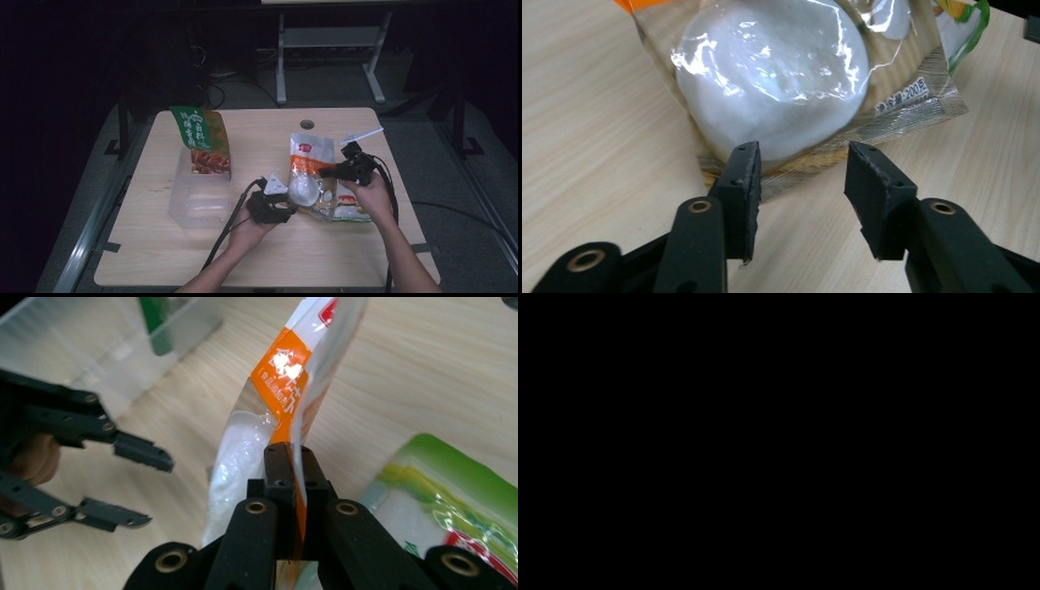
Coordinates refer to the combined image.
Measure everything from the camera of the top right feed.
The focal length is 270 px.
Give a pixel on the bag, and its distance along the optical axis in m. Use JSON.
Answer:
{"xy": [913, 104], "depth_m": 0.153}

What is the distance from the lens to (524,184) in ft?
0.51

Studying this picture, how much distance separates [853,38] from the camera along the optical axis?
136mm

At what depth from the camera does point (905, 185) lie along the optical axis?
72mm

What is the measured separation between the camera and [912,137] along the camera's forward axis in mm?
189

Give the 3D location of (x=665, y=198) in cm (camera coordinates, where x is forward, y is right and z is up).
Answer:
(15.5, -6.8, -3.0)

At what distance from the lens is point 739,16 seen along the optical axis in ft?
0.40

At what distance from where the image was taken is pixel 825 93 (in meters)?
0.13

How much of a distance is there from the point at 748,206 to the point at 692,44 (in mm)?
82

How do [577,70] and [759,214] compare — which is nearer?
[759,214]

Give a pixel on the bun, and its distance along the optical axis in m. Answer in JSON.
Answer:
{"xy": [773, 73], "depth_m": 0.126}

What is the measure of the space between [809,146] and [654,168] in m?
0.10

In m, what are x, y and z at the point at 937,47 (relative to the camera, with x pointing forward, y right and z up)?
(0.155, 0.092, 0.059)

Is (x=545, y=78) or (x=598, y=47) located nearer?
(x=545, y=78)

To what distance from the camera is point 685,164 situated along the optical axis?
16.7 centimetres

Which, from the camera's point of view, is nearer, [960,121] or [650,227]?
[650,227]

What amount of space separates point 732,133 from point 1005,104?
223 mm

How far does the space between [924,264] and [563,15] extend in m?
0.33

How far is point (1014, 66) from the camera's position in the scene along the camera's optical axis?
238mm
